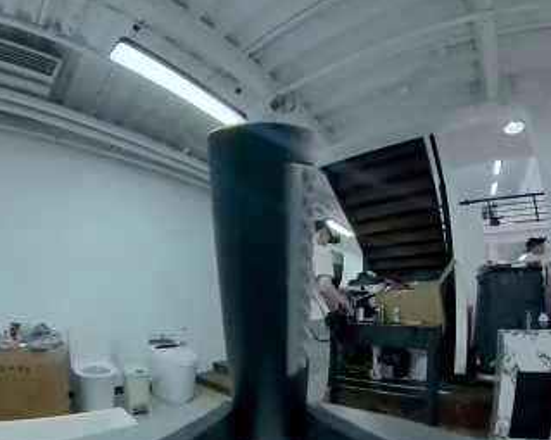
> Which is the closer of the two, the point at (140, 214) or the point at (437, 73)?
point at (437, 73)
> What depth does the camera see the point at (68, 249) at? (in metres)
2.82
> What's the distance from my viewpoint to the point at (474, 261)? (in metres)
3.45
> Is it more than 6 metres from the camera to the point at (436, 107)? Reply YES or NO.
NO
